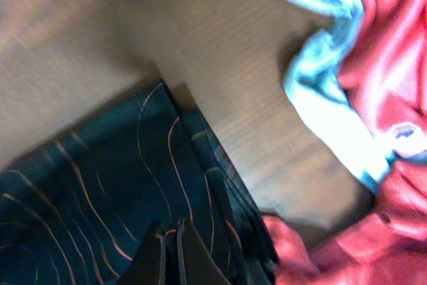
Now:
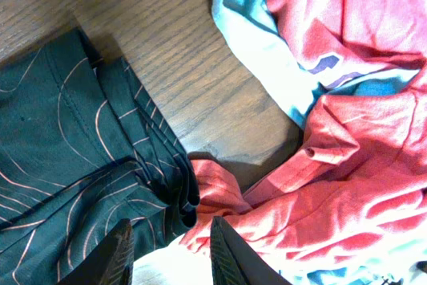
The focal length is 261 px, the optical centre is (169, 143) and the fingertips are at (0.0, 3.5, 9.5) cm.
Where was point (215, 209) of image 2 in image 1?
[284, 270]
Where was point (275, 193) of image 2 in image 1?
[344, 255]
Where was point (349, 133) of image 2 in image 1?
out of view
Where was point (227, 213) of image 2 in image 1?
[294, 274]
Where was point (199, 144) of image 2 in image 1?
[264, 201]
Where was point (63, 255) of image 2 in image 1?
out of view
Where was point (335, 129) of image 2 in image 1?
[413, 197]
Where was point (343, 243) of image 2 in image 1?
out of view
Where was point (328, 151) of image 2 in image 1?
[407, 219]
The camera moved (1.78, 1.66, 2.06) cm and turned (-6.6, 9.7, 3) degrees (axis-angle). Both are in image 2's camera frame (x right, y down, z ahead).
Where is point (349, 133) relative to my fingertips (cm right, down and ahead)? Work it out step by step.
Match in image 1: out of view, so can't triangulate
Estimated depth ≈ 17.9 cm
Right of the camera ≈ 12.5 cm
Down from the camera ≈ -0.7 cm
Offset = (right, down, depth) − fingertips = (12.5, -0.7, 17.9) − (0.0, 3.5, 9.5) = (12.5, -4.2, 8.4) cm
If I closed now, would that point be between the fingertips? no
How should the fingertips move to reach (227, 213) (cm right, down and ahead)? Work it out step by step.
Match in image 1: (294, 274)
Lens distortion: small
Without the rotation = (294, 274) rotated by (6.6, -9.7, -3) degrees = (244, 227)
Disparity in x = 244 − 227 = 17 px
Pixels from centre = 244 − 169 = 75 px
Depth = (focal length × move right − pixels from centre × move ahead) ÷ disparity = (261 × 1.78 − 75 × 2.06) ÷ 17 = (464.58 − 154.5) ÷ 17 = 310.08 ÷ 17 = 18.2 cm
Right of the camera = (x − centre x) × depth ÷ focal length = (227 − 169) × 18.2 ÷ 261 = 4.0 cm
Down from the camera = (y − centre y) × depth ÷ focal length = (213 − 143) × 18.2 ÷ 261 = 4.9 cm
Offset = (right, down, depth) − fingertips = (4.0, 4.9, 18.2) − (0.0, 3.5, 9.5) = (4.0, 1.4, 8.7) cm
If I closed now, would that point be between the fingertips? no
